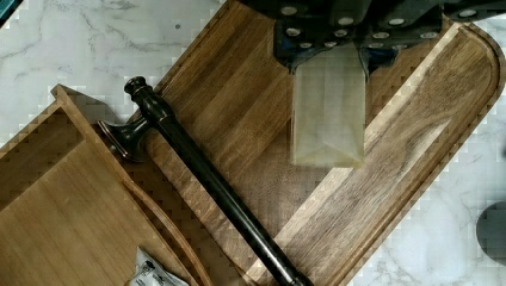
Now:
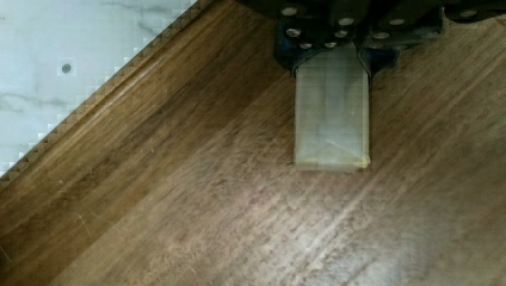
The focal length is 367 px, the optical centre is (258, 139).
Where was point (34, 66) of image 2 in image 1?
[160, 27]
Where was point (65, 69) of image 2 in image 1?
[177, 27]
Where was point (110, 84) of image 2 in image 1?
[204, 28]
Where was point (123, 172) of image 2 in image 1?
[219, 66]
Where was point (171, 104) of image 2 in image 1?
[235, 33]
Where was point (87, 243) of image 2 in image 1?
[209, 99]
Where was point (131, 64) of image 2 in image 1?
[213, 18]
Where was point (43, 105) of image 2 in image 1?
[169, 45]
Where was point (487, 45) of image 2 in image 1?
out of view
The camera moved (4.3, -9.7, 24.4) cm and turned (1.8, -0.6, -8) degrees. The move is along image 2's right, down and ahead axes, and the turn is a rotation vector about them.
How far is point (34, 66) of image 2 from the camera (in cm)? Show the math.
In image 1: (160, 27)
Lens distortion: small
Without the rotation = (160, 27) rotated by (-1.8, 0.6, 8) degrees = (181, 28)
Shift in x = 181 - 34 = 147 px
Pixels from centre = 181 - 258 = -77 px
Depth = (focal length · move right - pixels from centre · move ahead) / shift = (367 · 4.3 - (-77) · 24.4) / 147 = (1578.1 - (-1878.8)) / 147 = 3456.9 / 147 = 23.5 cm
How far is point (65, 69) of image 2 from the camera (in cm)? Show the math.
In image 1: (177, 27)
Lens distortion: small
Without the rotation = (177, 27) rotated by (-1.8, 0.6, 8) degrees = (197, 30)
Shift in x = 197 - 65 = 132 px
Pixels from centre = 197 - 258 = -61 px
Depth = (focal length · move right - pixels from centre · move ahead) / shift = (367 · 4.3 - (-61) · 24.4) / 132 = (1578.1 - (-1488.4)) / 132 = 3066.5 / 132 = 23.2 cm
